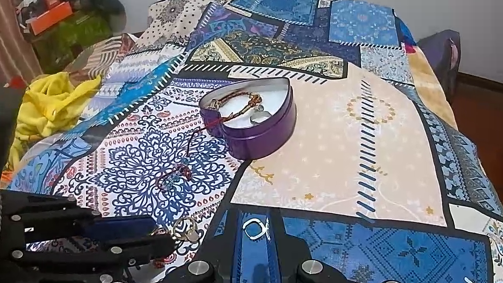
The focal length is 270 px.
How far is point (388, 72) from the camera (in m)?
0.515
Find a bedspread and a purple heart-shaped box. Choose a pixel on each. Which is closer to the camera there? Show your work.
Bedspread: at (386, 193), depth ≈ 17.4 cm
Purple heart-shaped box: at (256, 141), depth ≈ 22.9 cm
Compare the depths: 17.4 < 22.9
Answer: bedspread
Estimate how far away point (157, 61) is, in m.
0.587
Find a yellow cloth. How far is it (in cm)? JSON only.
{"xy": [52, 107], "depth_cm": 54.2}
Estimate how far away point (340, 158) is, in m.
0.214
